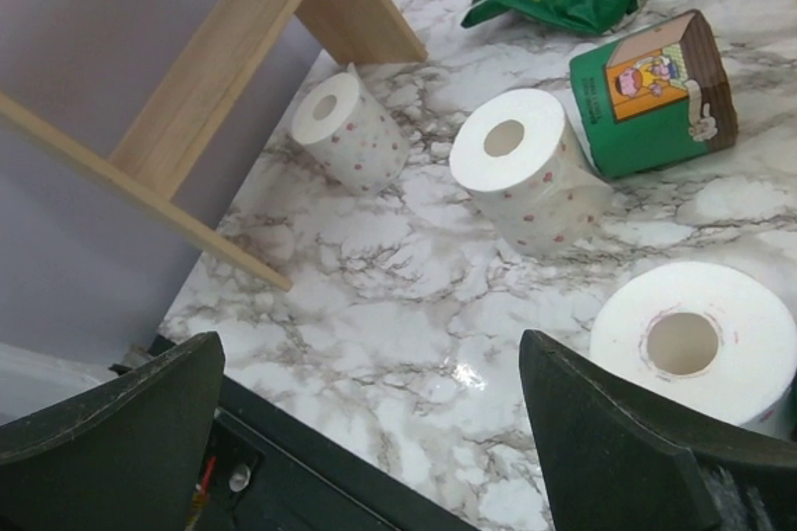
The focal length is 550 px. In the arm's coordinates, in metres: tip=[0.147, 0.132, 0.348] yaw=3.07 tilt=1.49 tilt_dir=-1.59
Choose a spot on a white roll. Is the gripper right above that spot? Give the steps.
White roll: pixel (694, 332)
Where the gripper would land: (645, 522)
Error right in the image ~ 0.072 m
Error up in the image ~ 0.080 m
Image right, in the arm's axes = (cos(yaw), sin(yaw)) = (cos(3.07), sin(3.07)) = (-0.997, 0.072)
Image up, in the arm's axes = (-sin(yaw), cos(yaw)) = (-0.072, -0.997)
Move = error right * image right + error up * image up = 0.072 * (-0.997, 0.072) + 0.080 * (-0.072, -0.997) = (-0.078, -0.075) m
Target = tip + move = (0.147, 0.132) + (-0.078, -0.075) = (0.069, 0.057) m
Length of the move = sqrt((-0.078)**2 + (-0.075)**2) = 0.108 m
Lined up (within 0.02 m)? 0.108 >= 0.02, so no
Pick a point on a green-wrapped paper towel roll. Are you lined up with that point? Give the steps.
Green-wrapped paper towel roll: pixel (654, 99)
Where the gripper would land: (645, 522)
Error right in the image ~ 0.103 m
Error up in the image ~ 0.280 m
Image right, in the arm's axes = (cos(yaw), sin(yaw)) = (cos(3.07), sin(3.07)) = (-0.997, 0.072)
Image up, in the arm's axes = (-sin(yaw), cos(yaw)) = (-0.072, -0.997)
Move = error right * image right + error up * image up = 0.103 * (-0.997, 0.072) + 0.280 * (-0.072, -0.997) = (-0.123, -0.272) m
Target = tip + move = (0.147, 0.132) + (-0.123, -0.272) = (0.024, -0.140) m
Length of the move = sqrt((-0.123)**2 + (-0.272)**2) = 0.299 m
Lined up (within 0.02 m)? 0.299 >= 0.02, so no
